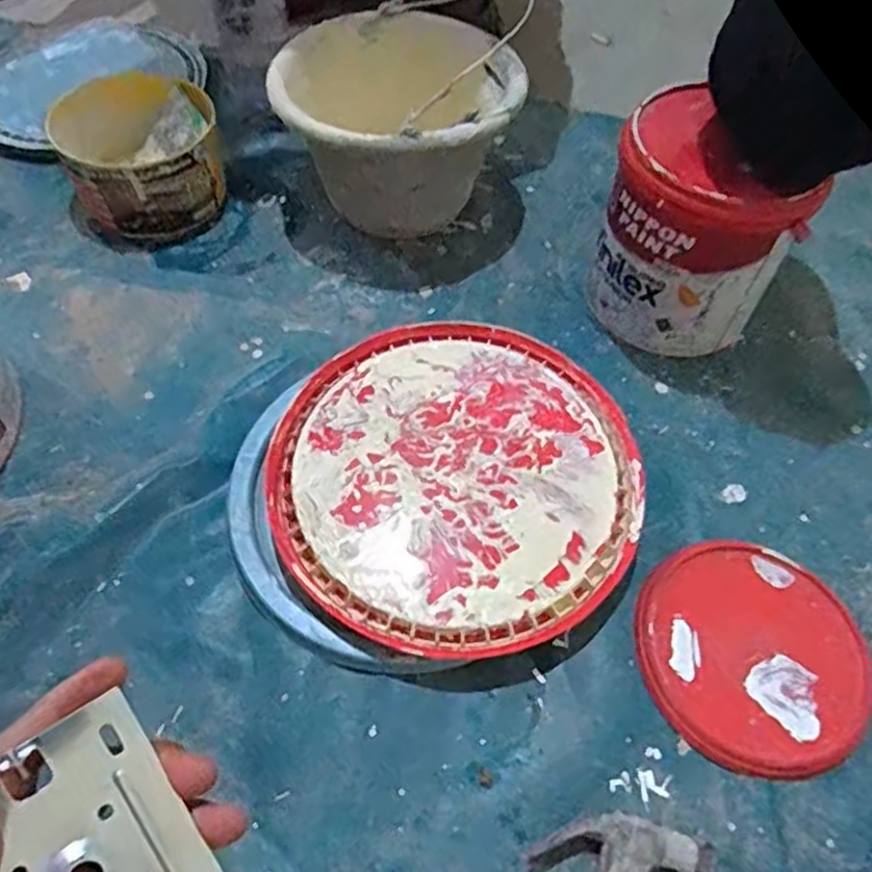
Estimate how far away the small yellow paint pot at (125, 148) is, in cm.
80.9
